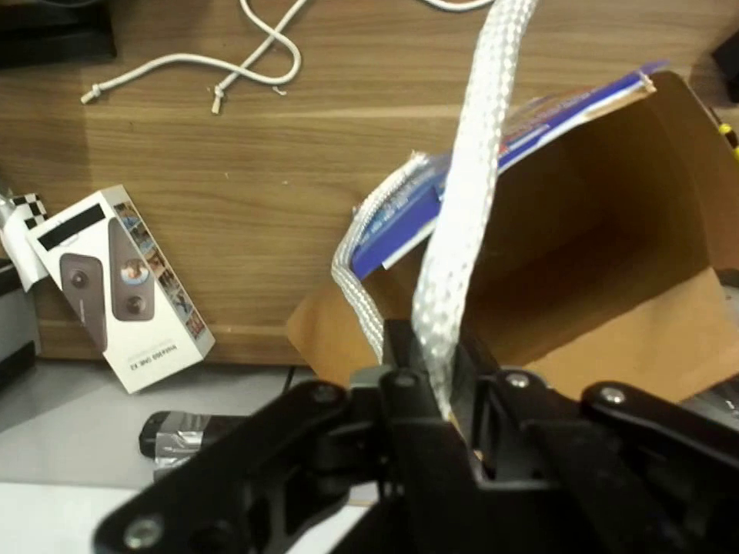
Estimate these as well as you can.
Tell me how far into the scene the box seen at column 663, row 346 sits, measured from the camera. In mm, please. Roughly is fine. Format: JSON
Answer: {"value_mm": 481}
Depth reading at the point at column 663, row 378? In mm, please. Roughly is fine. Format: JSON
Answer: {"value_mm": 488}
How far apart, point to point, are the point at column 553, row 376 and the point at column 241, row 304? In mm, please. Roughly is fine. Format: JSON
Answer: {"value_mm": 394}
